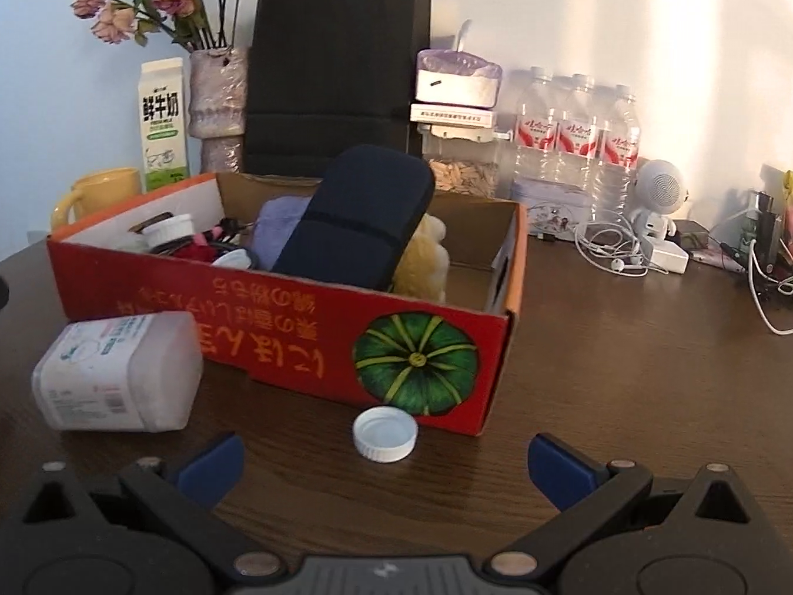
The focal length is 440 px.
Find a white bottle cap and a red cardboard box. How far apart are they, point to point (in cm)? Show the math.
White bottle cap: pixel (384, 432), depth ≈ 20.2 cm
Red cardboard box: pixel (357, 347), depth ≈ 20.5 cm
Offset across the image ≈ 4.2 cm
Depth offset = 20.5 − 20.2 = 0.3 cm
Total distance = √(offset across the image² + depth offset²) = √(4.2² + 0.3²) = 4.2 cm
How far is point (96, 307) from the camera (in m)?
0.260
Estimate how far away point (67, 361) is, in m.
0.175
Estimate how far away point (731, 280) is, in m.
0.473
